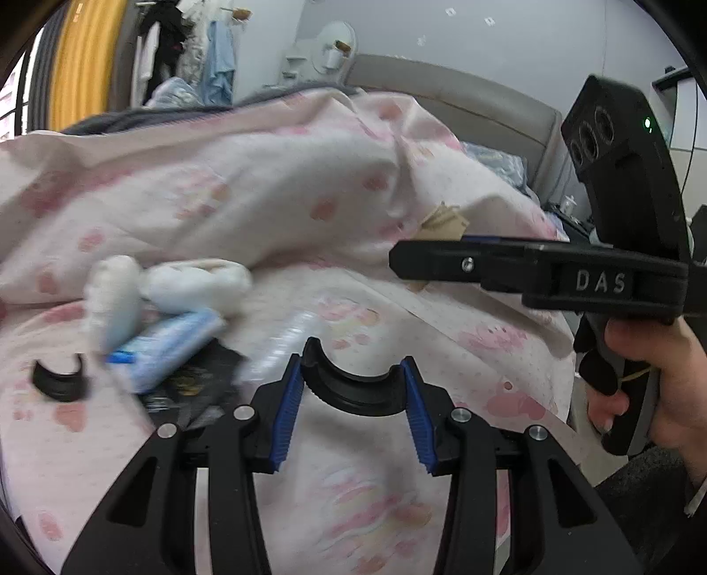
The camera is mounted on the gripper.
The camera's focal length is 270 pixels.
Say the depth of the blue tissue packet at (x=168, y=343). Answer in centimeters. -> Around 12.0 centimeters
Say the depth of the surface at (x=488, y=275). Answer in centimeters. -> Around 9.2 centimeters
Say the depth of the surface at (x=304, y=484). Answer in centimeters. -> Around 10.8 centimeters
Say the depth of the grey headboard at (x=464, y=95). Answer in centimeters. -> Around 125.9 centimeters
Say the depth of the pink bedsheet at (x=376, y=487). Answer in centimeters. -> Around 11.4 centimeters
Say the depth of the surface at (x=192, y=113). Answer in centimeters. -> Around 24.2 centimeters
